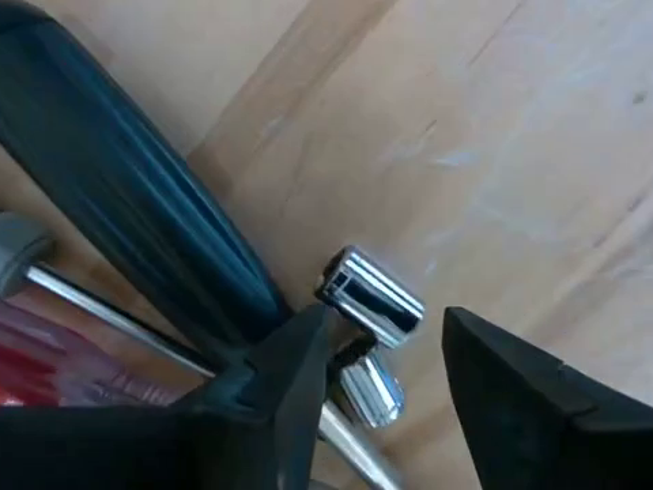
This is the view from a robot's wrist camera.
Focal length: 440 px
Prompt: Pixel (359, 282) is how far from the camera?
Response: As far as I can tell, pixel (359, 282) is 116 mm from the camera.

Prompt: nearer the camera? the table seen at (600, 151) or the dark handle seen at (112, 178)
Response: Between the table seen at (600, 151) and the dark handle seen at (112, 178), the one closer to the camera is the dark handle.

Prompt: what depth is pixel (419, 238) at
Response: In camera coordinates, pixel (419, 238) has a depth of 126 mm.

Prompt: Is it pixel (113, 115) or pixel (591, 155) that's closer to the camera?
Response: Of pixel (113, 115) and pixel (591, 155), nearest the camera position is pixel (113, 115).

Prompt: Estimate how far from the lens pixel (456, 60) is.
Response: The distance from the camera to pixel (456, 60) is 117 mm.

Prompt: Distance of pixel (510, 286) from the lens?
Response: Measured from the camera, pixel (510, 286) is 130 mm away.

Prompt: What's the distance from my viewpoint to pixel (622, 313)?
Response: Relative to the camera, pixel (622, 313) sits at a depth of 133 mm.

